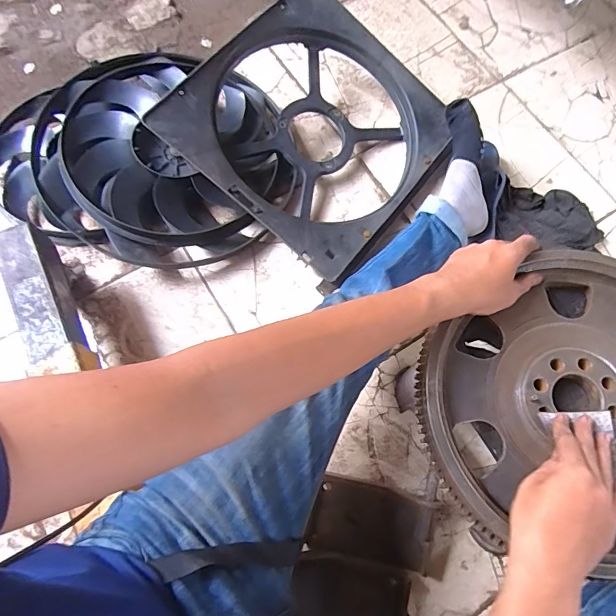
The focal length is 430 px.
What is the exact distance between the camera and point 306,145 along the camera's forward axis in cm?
99.6

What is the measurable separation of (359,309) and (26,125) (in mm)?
919

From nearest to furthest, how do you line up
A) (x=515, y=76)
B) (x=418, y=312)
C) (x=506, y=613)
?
(x=506, y=613)
(x=418, y=312)
(x=515, y=76)

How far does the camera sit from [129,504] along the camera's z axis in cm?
47.3

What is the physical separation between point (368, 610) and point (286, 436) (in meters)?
0.302

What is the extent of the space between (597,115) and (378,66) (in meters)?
0.513

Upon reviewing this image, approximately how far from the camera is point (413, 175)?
34.37 inches

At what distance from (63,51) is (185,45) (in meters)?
0.262

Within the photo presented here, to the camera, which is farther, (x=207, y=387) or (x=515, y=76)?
(x=515, y=76)

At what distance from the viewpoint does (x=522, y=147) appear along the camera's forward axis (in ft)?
3.019

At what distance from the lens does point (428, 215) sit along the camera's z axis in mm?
758

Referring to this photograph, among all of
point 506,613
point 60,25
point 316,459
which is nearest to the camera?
point 506,613

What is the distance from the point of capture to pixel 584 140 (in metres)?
0.924

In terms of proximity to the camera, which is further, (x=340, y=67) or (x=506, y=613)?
(x=340, y=67)

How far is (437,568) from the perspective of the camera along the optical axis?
0.634m

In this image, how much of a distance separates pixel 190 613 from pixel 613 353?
47.9 cm

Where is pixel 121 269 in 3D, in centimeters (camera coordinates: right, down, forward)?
(-34.5, -6.9, 87.5)

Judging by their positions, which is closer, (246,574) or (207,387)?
(207,387)

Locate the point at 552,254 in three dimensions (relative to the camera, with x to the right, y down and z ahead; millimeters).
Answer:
(265, -57, 444)

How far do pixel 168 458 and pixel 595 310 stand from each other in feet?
1.445

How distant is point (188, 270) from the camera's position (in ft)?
2.802

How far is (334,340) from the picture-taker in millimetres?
332

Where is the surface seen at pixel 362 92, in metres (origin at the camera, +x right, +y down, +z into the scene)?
(0.132, -0.491, 1.012)
